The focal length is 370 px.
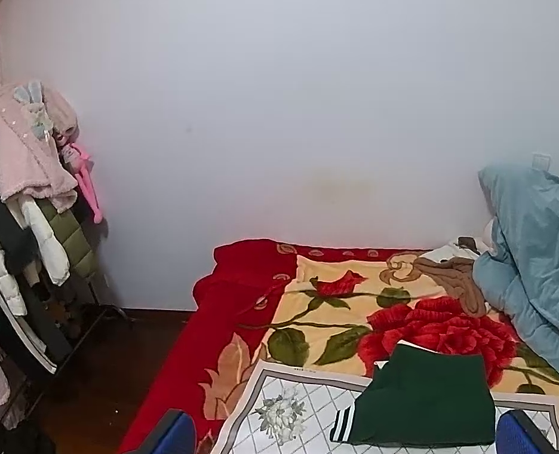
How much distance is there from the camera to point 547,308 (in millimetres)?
791

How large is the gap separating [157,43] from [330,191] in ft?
2.89

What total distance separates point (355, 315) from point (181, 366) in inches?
21.11

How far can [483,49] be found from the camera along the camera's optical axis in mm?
985

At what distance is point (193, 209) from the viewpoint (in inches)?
59.82

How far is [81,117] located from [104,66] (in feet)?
0.85

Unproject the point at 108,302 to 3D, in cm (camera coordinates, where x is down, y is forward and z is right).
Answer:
(38.2, 193.4, -100.1)

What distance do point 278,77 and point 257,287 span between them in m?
0.73

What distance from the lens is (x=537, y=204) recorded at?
93.6cm

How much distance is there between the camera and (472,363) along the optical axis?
0.73m

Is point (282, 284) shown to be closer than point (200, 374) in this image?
No

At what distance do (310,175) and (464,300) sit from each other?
27.46 inches

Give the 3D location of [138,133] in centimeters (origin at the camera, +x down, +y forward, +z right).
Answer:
(-39.9, 140.1, -58.0)

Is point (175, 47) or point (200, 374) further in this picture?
point (175, 47)

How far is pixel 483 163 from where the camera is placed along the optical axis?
1.17 meters

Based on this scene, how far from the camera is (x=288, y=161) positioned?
1.35 metres

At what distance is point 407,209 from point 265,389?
0.84 m

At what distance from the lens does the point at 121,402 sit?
4.488 feet

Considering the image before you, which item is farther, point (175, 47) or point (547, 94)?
point (175, 47)

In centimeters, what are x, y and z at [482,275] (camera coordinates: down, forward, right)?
(13.4, 103.5, 64.2)

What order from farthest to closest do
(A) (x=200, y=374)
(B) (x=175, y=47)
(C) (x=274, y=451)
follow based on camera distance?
(B) (x=175, y=47) > (A) (x=200, y=374) > (C) (x=274, y=451)

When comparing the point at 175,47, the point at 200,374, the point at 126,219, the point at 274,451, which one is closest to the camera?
the point at 274,451

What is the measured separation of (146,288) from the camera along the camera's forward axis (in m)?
1.81
